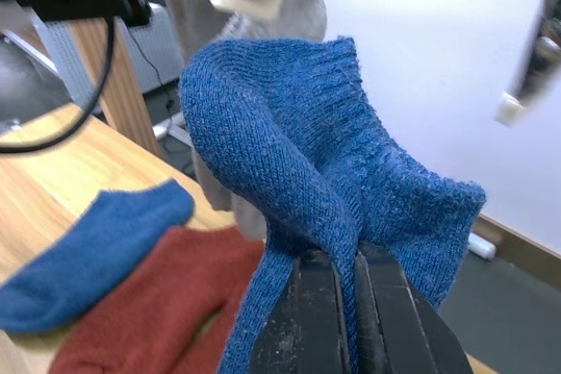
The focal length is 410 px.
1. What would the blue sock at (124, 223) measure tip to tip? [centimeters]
17.9 cm
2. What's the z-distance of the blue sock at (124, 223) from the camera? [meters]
0.355 m
